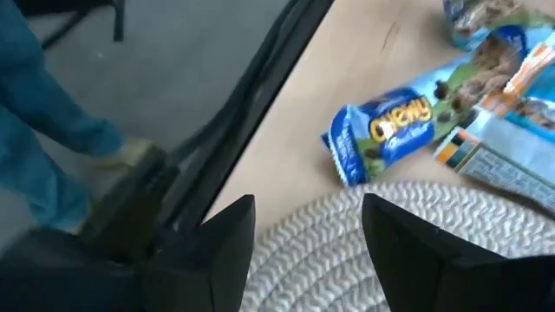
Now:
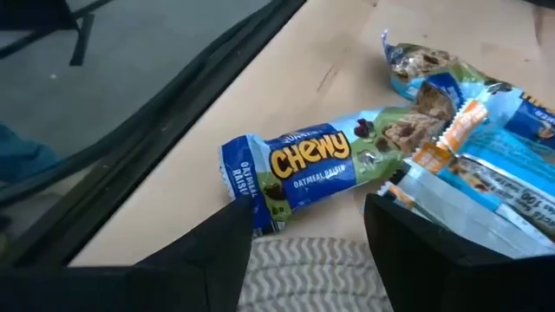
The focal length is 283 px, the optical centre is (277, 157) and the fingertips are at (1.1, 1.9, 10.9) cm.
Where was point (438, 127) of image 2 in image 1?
[506, 79]
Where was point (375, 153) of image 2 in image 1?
[451, 113]
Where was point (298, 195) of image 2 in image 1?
[391, 154]
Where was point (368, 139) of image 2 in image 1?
[446, 100]
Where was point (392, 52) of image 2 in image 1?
[452, 6]
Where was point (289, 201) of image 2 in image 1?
[383, 160]
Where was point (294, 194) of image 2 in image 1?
[388, 154]
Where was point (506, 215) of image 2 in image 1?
out of view
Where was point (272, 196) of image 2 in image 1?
[370, 157]
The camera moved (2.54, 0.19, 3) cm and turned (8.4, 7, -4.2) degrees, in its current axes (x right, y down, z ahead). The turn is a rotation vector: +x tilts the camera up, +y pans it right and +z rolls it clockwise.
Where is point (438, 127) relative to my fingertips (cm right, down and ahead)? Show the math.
Same point in image 1: (506, 79)
Lens distortion: small, but there's too little parallax to triangulate reliably
Depth by eye ≈ 12.9 cm
Right of the camera = (x − centre x) × depth ÷ focal length = (438 − 277) × 12.9 ÷ 283 = 7.3 cm
Down from the camera = (y − centre y) × depth ÷ focal length = (127 − 157) × 12.9 ÷ 283 = -1.4 cm
From the fingertips = (right, down, depth) − fingertips = (7.3, -1.4, 12.9) − (1.1, 1.9, 10.9) = (6.2, -3.3, 2.0) cm
Is that point where the fingertips would close? no
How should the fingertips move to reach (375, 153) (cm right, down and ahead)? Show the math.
Same point in image 1: (451, 113)
Lens distortion: too large to triangulate
Depth by eye ≈ 12.0 cm
Right of the camera = (x − centre x) × depth ÷ focal length = (375 − 277) × 12.0 ÷ 283 = 4.2 cm
Down from the camera = (y − centre y) × depth ÷ focal length = (153 − 157) × 12.0 ÷ 283 = -0.2 cm
From the fingertips = (right, down, depth) − fingertips = (4.2, -0.2, 12.0) − (1.1, 1.9, 10.9) = (3.1, -2.1, 1.1) cm
Is that point where the fingertips would close? no
